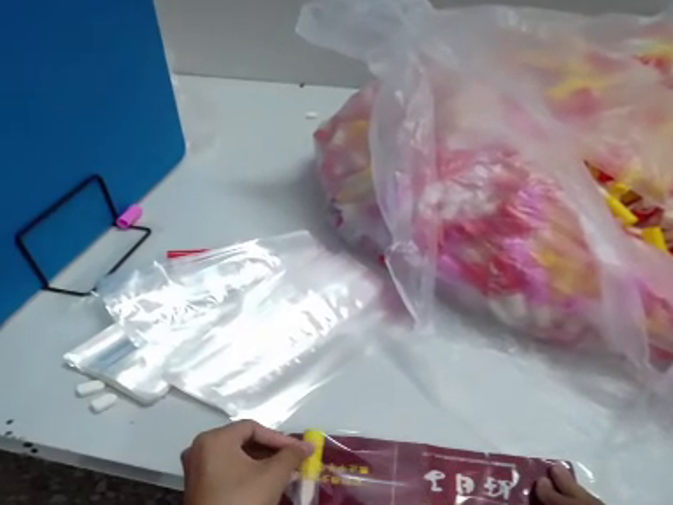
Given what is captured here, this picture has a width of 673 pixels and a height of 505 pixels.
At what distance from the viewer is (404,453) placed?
1.220 ft

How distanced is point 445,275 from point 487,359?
4.11 inches

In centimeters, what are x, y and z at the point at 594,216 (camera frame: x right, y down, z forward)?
(20.2, -3.4, 47.4)

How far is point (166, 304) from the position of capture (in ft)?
1.584

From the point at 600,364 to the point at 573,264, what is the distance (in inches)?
4.69

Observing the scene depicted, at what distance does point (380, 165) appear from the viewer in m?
0.525

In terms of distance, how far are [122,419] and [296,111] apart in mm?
719

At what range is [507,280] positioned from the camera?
1.591 feet

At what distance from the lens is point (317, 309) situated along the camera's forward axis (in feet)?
1.685

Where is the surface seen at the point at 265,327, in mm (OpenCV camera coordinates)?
(-63, 88, 483)

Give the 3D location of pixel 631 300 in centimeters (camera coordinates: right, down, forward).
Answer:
(22.1, 5.0, 43.7)

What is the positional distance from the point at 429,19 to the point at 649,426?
1.658ft

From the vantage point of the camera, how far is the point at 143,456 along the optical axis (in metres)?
0.380

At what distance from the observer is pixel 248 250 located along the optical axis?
56.4 centimetres

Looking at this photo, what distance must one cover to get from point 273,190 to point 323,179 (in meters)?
0.113

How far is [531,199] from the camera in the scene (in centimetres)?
49.2

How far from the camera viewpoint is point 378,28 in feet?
1.815
